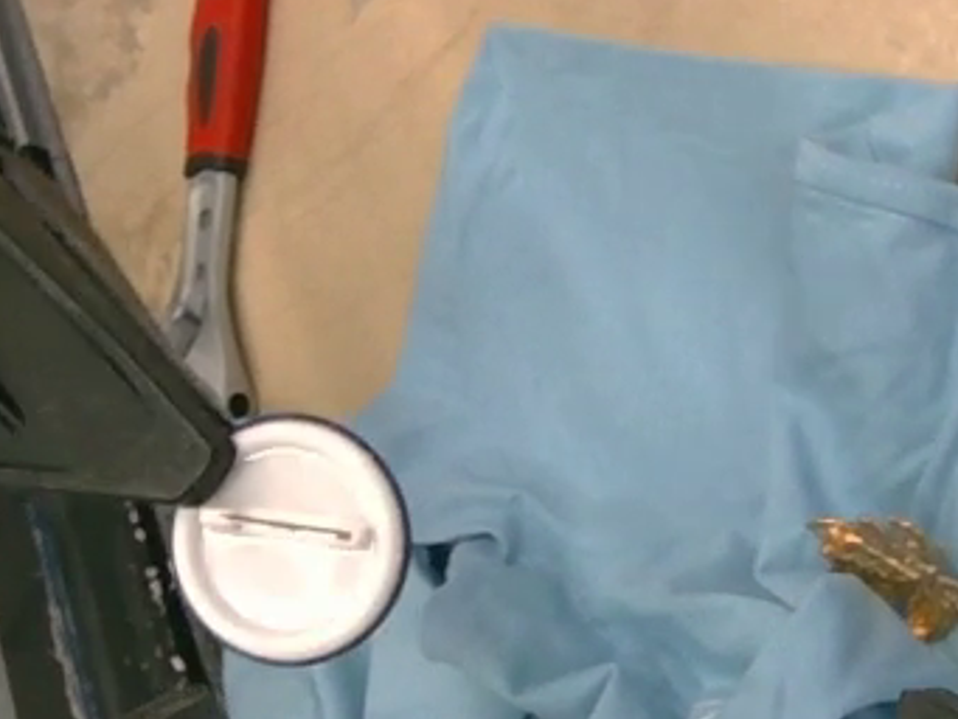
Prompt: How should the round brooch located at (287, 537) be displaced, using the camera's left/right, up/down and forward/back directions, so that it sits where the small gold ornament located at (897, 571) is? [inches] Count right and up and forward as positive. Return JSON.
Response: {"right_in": 4.8, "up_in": -0.5, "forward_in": 2.4}

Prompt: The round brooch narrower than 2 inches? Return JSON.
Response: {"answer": true}

